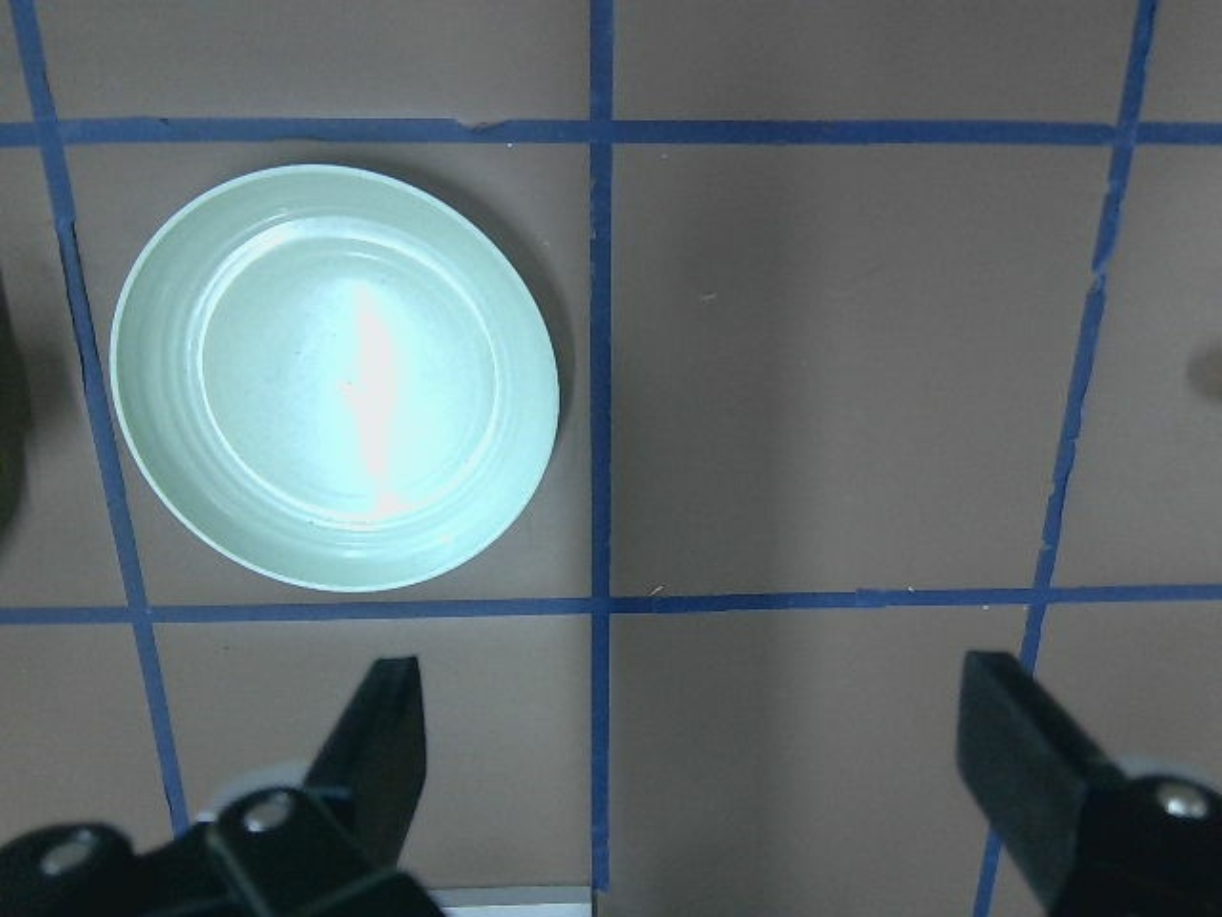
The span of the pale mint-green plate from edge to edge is 20 centimetres.
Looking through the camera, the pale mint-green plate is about 42 centimetres away.
